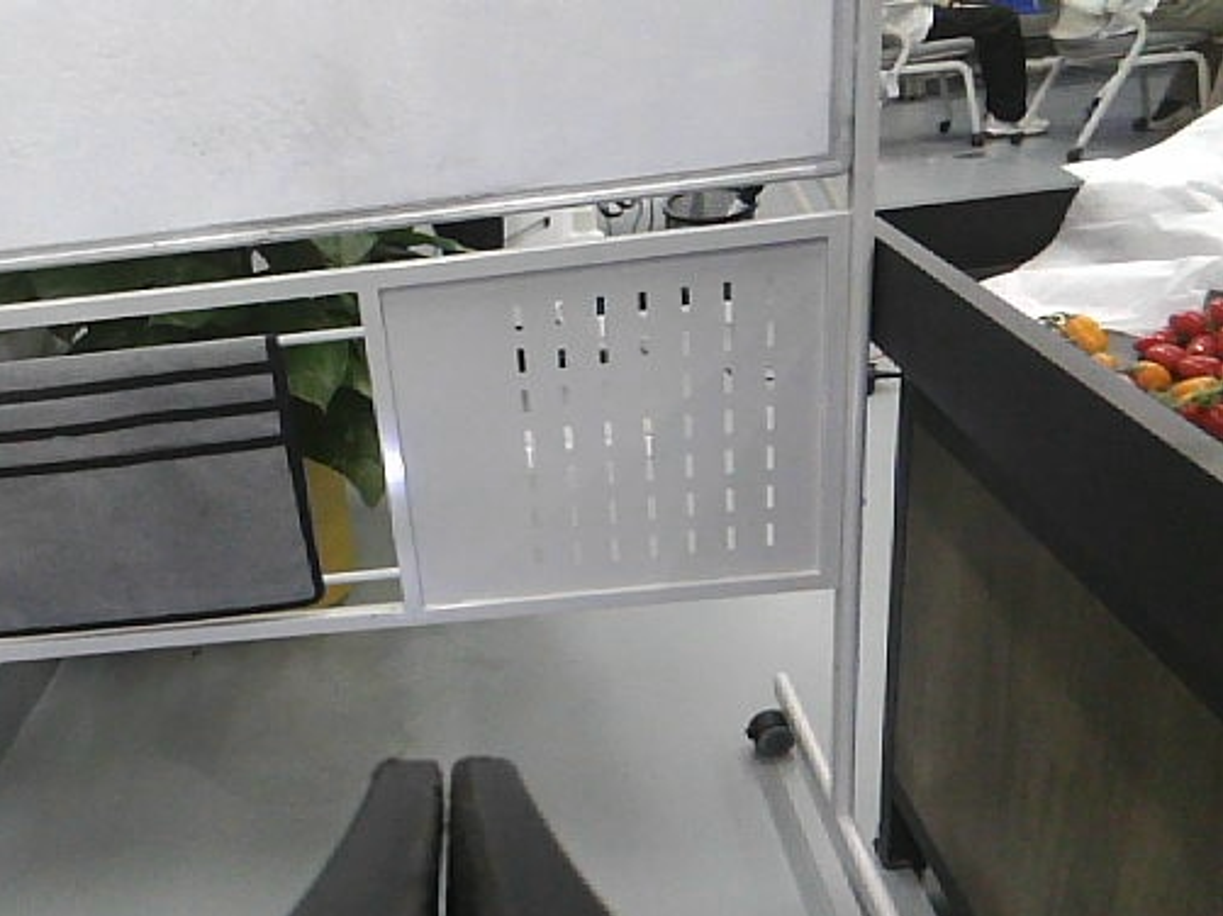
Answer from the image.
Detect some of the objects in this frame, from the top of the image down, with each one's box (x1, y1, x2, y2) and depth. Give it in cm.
1. white perforated metal panel: [382, 239, 843, 607]; 117.3 cm
2. red tomato: [1167, 309, 1211, 341]; 90.6 cm
3. orange tomato: [1060, 314, 1108, 353]; 91.0 cm
4. red tomato: [1172, 353, 1223, 380]; 85.7 cm
5. orange tomato: [1128, 361, 1172, 392]; 86.8 cm
6. orange tomato: [1169, 375, 1223, 407]; 81.2 cm

